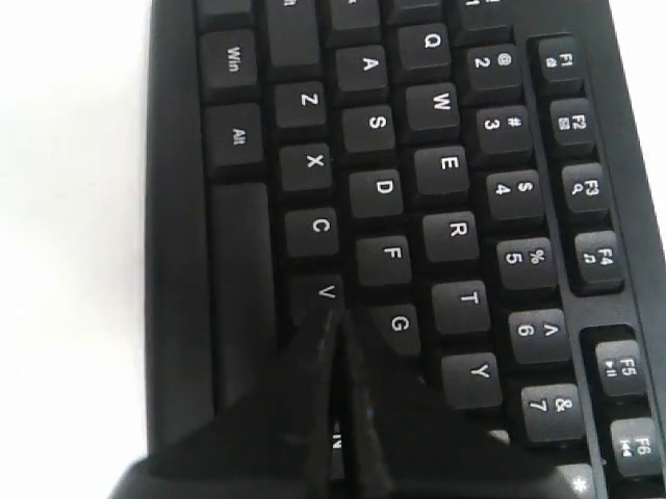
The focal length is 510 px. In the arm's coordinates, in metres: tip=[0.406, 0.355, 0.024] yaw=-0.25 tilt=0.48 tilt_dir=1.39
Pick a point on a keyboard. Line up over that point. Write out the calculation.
Keyboard: at (416, 157)
Spot straight below the gripper: (339, 363)
Error right in the picture ≈ 0.021 m
Error up in the picture ≈ 0.057 m
Picture right, in the arm's axes = (cos(yaw), sin(yaw)) = (cos(-0.25), sin(-0.25)) = (0.969, -0.247)
Picture up, in the arm's axes = (-sin(yaw), cos(yaw)) = (0.247, 0.969)
Move = error right * picture right + error up * picture up = 0.021 * (0.969, -0.247) + 0.057 * (0.247, 0.969) = (0.034, 0.050) m
Goal = tip + move = (0.406, 0.355) + (0.034, 0.050) = (0.440, 0.405) m
Length of the move = sqrt(0.034^2 + 0.050^2) = 0.060 m
Lined up to begin with (within 0.02 m)? 0.060 >= 0.02, so no
